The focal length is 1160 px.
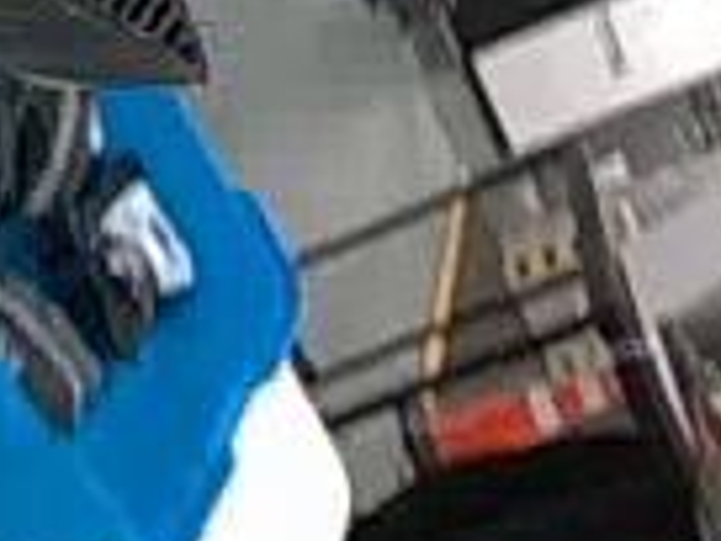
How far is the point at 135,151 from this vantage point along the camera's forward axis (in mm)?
695

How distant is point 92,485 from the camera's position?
16.88 inches

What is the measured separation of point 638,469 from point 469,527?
12.50 inches

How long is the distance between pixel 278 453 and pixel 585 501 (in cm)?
121.7

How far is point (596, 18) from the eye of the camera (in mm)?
7056

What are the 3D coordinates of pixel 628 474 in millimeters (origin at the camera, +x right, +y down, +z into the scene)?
(456, 349, 1918)

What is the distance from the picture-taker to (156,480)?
0.520 metres

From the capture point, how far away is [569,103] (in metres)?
7.267

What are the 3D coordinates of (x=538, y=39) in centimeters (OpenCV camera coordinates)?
(109.8, -140.2, 713.3)

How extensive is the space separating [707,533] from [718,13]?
5755mm

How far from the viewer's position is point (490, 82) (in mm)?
7250

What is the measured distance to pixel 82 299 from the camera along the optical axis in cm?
59.6

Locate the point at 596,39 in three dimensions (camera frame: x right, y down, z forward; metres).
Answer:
(1.455, -1.417, 7.108)

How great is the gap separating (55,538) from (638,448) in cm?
164.2

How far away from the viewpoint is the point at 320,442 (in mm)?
885

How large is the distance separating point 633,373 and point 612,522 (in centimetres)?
26.3

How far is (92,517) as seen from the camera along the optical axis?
0.433 meters
